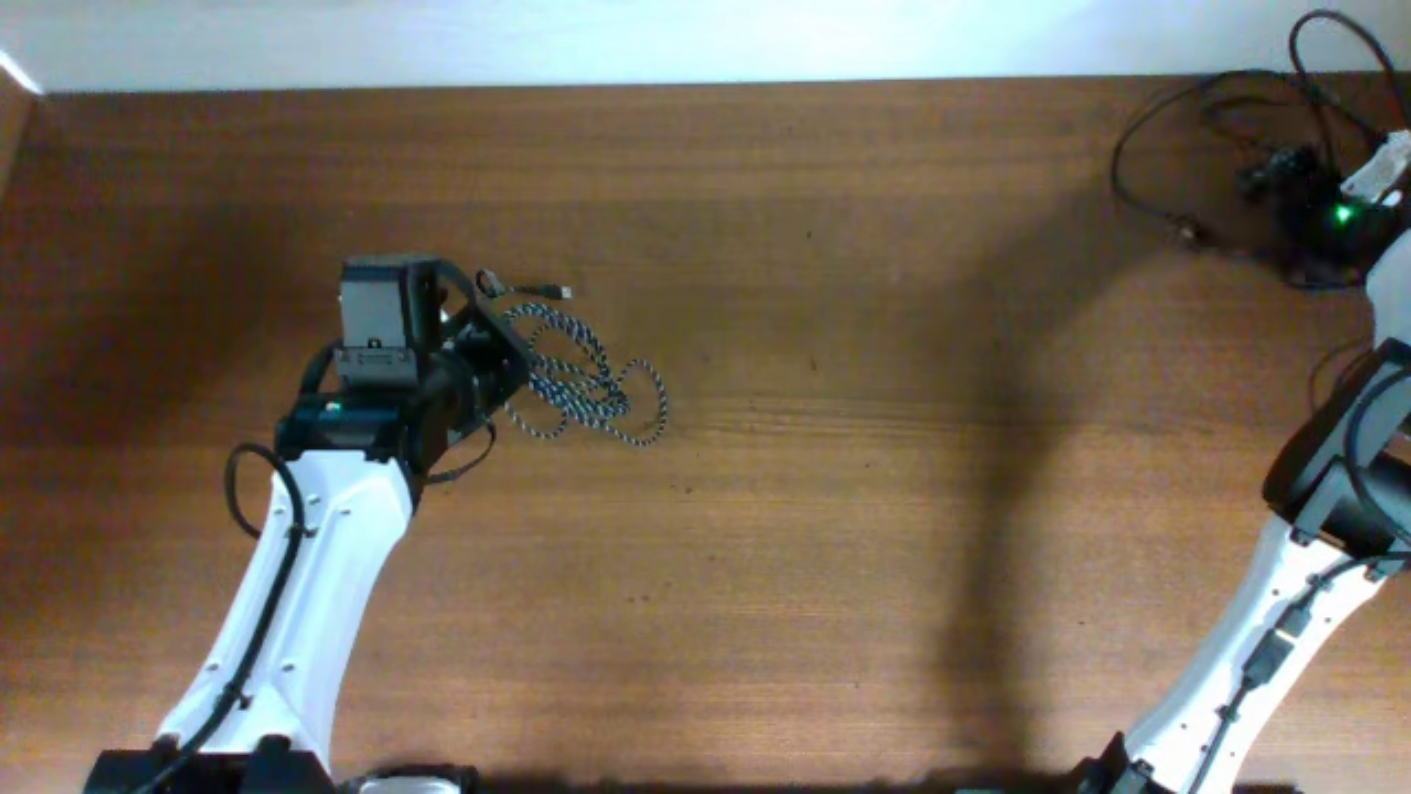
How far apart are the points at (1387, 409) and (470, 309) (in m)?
0.598
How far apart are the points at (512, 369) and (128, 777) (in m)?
0.380
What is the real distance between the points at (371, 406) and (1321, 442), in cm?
58.1
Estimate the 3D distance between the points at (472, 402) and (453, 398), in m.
0.033
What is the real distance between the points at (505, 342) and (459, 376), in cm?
5.1
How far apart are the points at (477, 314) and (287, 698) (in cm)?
34.7
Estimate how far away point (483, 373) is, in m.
0.725
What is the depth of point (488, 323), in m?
0.730
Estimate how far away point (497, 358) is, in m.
0.736
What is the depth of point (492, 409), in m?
0.754
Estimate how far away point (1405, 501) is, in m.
0.613
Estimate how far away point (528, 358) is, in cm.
73.3
